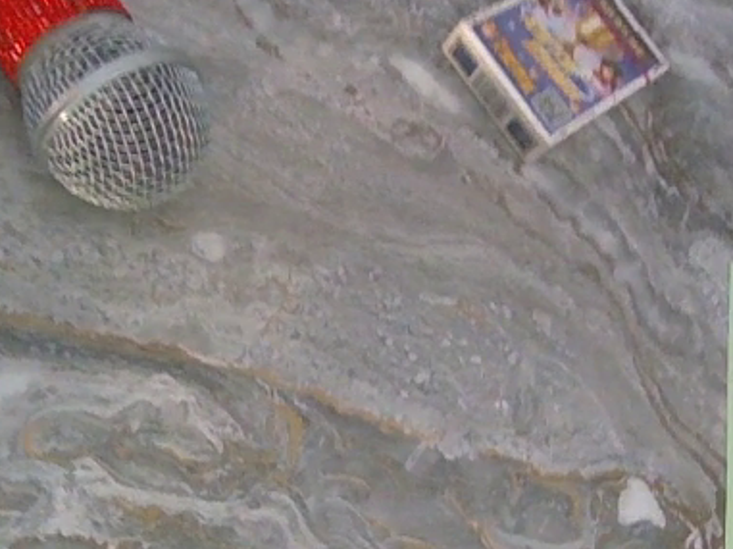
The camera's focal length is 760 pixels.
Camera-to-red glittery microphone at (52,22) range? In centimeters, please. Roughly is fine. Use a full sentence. The range from the camera to the red glittery microphone at (52,22) is 20 cm.
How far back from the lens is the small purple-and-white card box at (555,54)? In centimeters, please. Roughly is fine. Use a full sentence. The small purple-and-white card box at (555,54) sits 31 cm from the camera.
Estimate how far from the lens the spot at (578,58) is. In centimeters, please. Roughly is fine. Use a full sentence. Measured from the camera, the spot at (578,58) is 31 cm away.
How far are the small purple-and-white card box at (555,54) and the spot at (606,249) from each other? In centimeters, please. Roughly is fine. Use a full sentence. As the crow flies, the small purple-and-white card box at (555,54) to the spot at (606,249) is 8 cm.
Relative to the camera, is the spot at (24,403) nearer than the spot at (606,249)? Yes
